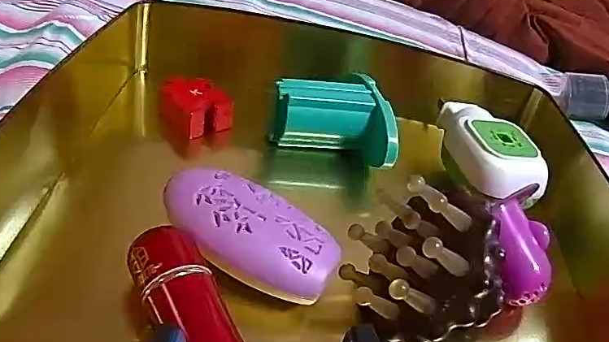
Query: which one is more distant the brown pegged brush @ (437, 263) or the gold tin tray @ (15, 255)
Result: The gold tin tray
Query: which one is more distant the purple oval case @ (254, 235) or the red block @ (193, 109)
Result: The red block
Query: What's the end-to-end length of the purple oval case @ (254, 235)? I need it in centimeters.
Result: About 7.1 cm
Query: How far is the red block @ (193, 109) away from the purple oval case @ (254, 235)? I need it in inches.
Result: About 4.1 in
